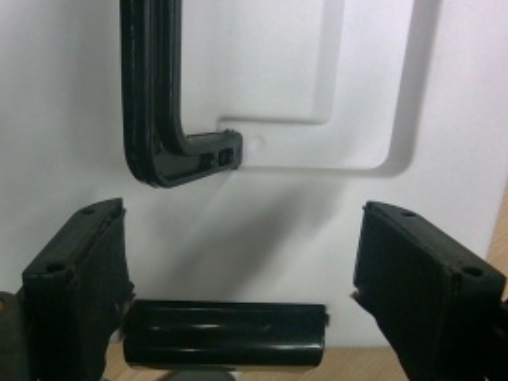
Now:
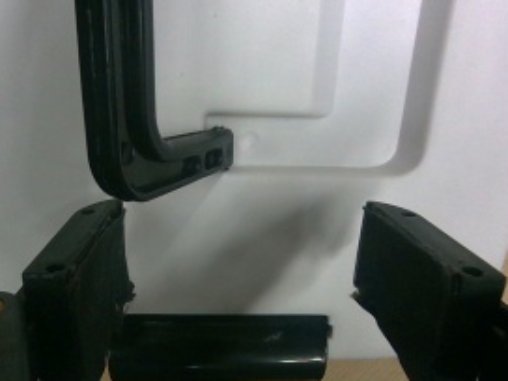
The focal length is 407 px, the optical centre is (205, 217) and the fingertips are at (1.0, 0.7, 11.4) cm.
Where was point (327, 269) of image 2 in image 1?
[324, 261]
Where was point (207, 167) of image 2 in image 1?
[220, 164]
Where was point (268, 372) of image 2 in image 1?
[269, 357]
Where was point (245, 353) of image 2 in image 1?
[248, 339]
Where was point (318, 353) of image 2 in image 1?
[316, 341]
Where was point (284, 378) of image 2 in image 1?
[285, 363]
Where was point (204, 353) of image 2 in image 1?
[209, 338]
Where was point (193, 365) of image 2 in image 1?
[200, 348]
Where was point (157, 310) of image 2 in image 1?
[167, 297]
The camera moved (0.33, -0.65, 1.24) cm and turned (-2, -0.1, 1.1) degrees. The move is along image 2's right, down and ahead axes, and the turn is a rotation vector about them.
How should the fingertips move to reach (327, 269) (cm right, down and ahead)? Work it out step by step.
Same point in image 1: (324, 261)
Lens distortion: small
Corrected for the turn = (324, 261) rotated by (2, 0.1, -1.1) degrees = (325, 244)
Disparity in y = 244 - 269 = -25 px
Pixels from centre = 244 - 217 = 27 px
Depth = (focal length · move down - pixels from centre · move ahead) / disparity = (407 · (-0.65) - 27 · 1.24) / (-25) = (-264.55 - 33.48) / (-25) = -298.03 / (-25) = 11.9 cm
Right of the camera = (x - centre x) · depth / focal length = (327 - 205) · 11.9 / 407 = 3.6 cm
Down from the camera = (y - centre y) · depth / focal length = (269 - 217) · 11.9 / 407 = 1.5 cm
From the fingertips = (right, down, depth) - fingertips = (3.6, 1.5, 11.9) - (1.0, 0.7, 11.4) = (2.6, 0.8, 0.5) cm
Between the fingers? maybe
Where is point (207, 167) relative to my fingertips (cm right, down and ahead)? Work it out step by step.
Same point in image 1: (220, 164)
Lens distortion: small
Corrected for the turn = (220, 164) rotated by (2, 0.1, -1.1) degrees = (220, 149)
Disparity in y = 149 - 167 = -18 px
Pixels from centre = 149 - 217 = -68 px
Depth = (focal length · move down - pixels from centre · move ahead) / disparity = (407 · (-0.65) - (-68) · 1.24) / (-18) = (-264.55 - (-84.32)) / (-18) = -180.23 / (-18) = 10.0 cm
Right of the camera = (x - centre x) · depth / focal length = (207 - 205) · 10.0 / 407 = 0.0 cm
Down from the camera = (y - centre y) · depth / focal length = (167 - 217) · 10.0 / 407 = -1.2 cm
From the fingertips = (right, down, depth) - fingertips = (0.0, -1.2, 10.0) - (1.0, 0.7, 11.4) = (-1.0, -1.9, -1.4) cm
Between the fingers? no
